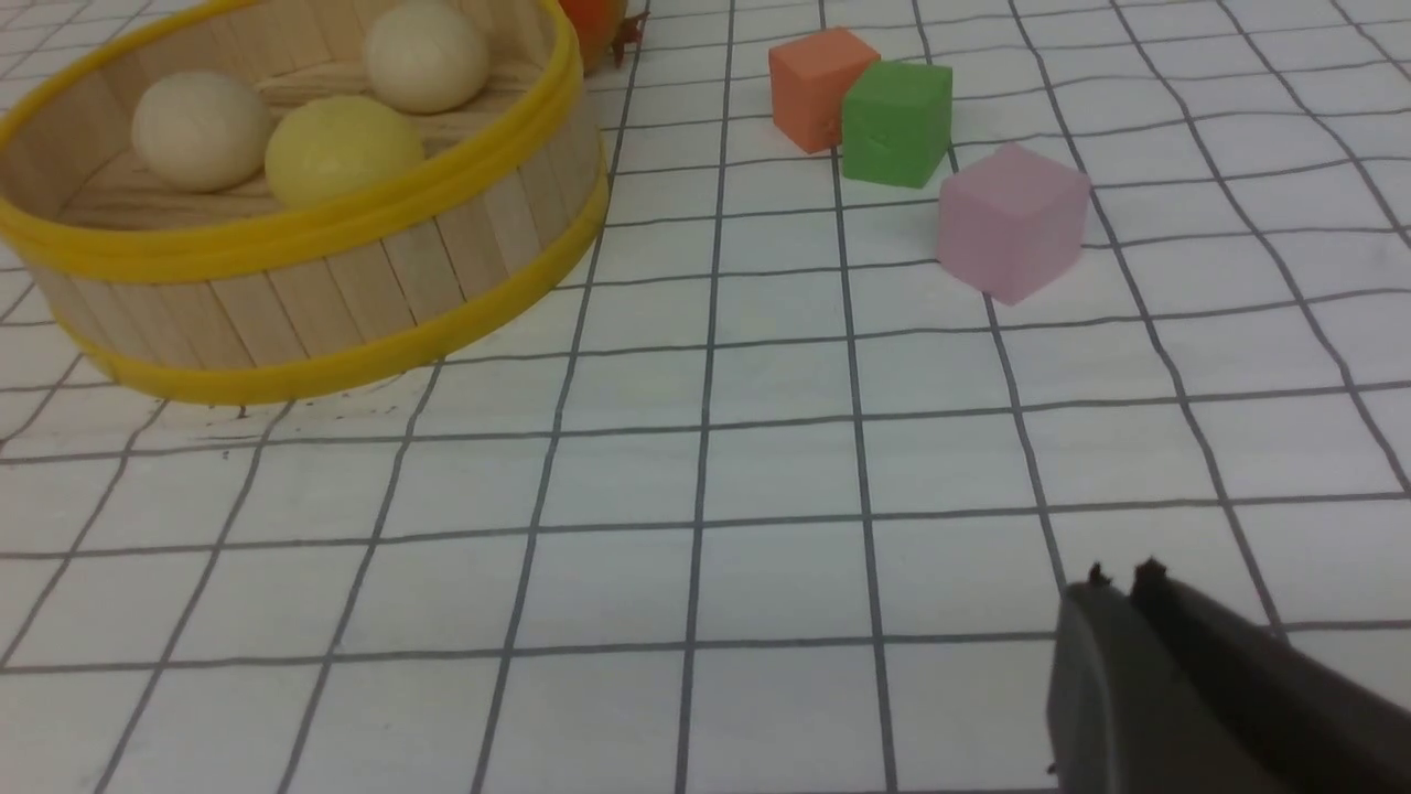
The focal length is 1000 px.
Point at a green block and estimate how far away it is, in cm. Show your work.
Pixel: (898, 95)
Endpoints: (892, 184), (900, 63)
Size in the image = √((900 - 892)² + (184 - 63)²) = 121 px
Physical size ≈ 4.7 cm
Distance = focal length · physical size / size in the image = 1000 · 4.7 / 121 = 38.8 cm
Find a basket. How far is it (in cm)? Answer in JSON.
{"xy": [237, 301], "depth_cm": 31.5}
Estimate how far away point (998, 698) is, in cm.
23.4
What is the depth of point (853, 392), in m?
0.315
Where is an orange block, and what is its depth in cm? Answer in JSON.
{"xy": [820, 62], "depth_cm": 41.1}
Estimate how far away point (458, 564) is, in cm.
28.9
